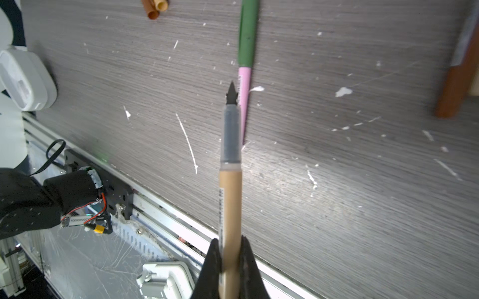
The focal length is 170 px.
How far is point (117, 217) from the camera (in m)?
0.306
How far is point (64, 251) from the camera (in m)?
0.481
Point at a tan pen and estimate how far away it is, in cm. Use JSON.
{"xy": [230, 168], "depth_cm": 7.9}
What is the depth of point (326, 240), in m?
0.170
